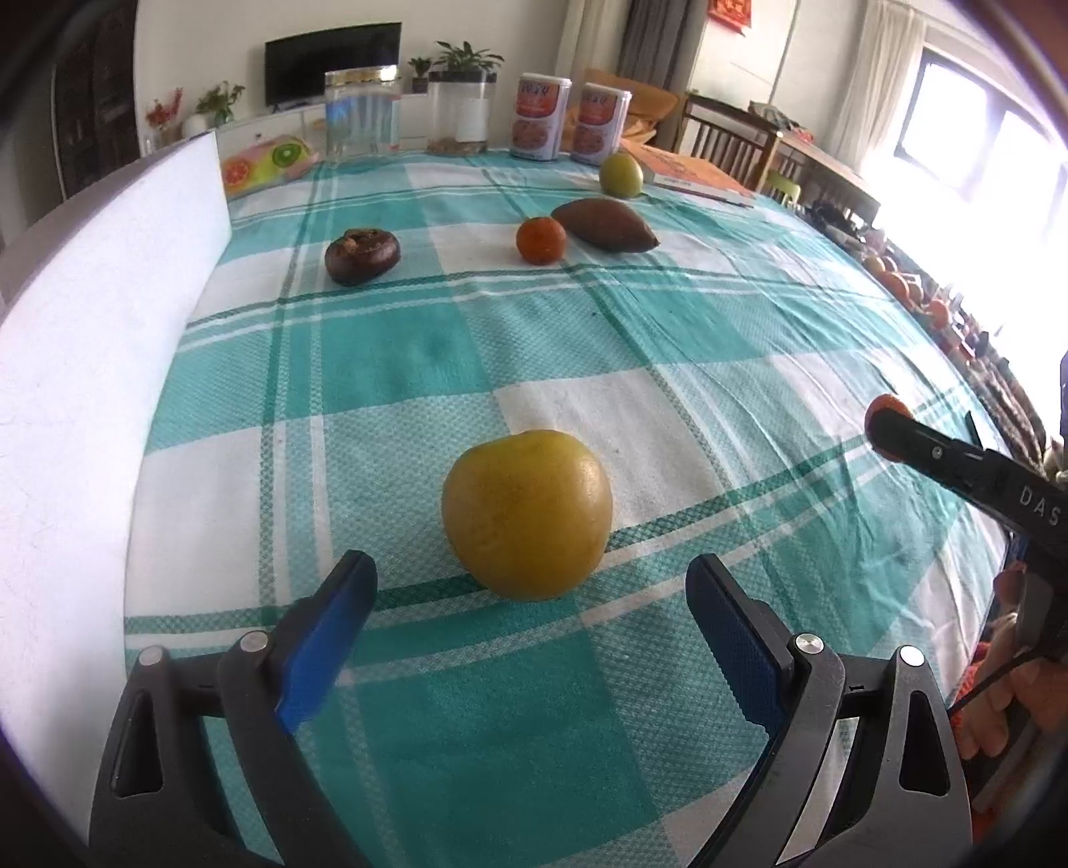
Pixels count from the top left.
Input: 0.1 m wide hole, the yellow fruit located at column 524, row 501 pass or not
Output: yes
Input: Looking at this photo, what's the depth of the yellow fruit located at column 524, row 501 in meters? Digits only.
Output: 0.097
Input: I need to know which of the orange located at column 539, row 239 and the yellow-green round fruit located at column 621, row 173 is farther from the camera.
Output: yellow-green round fruit
